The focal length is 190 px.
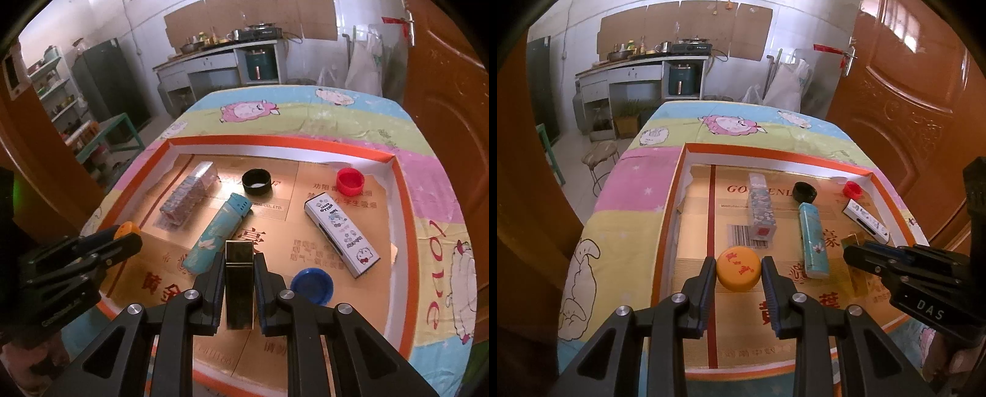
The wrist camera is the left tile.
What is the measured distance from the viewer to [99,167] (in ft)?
5.084

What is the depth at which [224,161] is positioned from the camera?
235 millimetres

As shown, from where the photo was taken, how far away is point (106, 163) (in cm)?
156.5

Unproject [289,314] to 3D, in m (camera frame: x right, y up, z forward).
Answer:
(0.019, -0.043, 0.066)

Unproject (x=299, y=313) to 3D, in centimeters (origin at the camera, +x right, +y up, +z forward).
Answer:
(2.2, -4.0, 6.1)

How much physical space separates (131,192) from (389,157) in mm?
306

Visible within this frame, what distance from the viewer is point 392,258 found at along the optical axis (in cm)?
11.8

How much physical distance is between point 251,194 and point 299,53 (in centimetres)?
185.0

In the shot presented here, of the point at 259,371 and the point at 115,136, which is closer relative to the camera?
the point at 259,371

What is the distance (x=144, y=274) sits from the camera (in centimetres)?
16.0

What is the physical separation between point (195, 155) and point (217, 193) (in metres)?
0.094

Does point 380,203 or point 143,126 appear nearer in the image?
point 380,203

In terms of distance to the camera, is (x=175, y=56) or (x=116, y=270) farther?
(x=175, y=56)

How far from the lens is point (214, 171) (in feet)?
0.696

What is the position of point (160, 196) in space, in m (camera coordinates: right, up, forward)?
(-0.099, 0.015, 0.219)

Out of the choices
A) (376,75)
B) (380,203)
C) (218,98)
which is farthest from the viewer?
(376,75)

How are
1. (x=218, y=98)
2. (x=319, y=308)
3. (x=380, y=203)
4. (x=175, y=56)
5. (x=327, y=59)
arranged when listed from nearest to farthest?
(x=319, y=308) → (x=380, y=203) → (x=218, y=98) → (x=327, y=59) → (x=175, y=56)

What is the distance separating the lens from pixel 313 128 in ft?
0.827

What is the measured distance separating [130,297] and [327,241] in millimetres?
189

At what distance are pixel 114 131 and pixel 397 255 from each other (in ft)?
8.967

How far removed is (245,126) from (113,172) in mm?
1644

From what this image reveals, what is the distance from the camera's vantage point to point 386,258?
0.121 meters

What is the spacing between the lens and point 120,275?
16.4cm
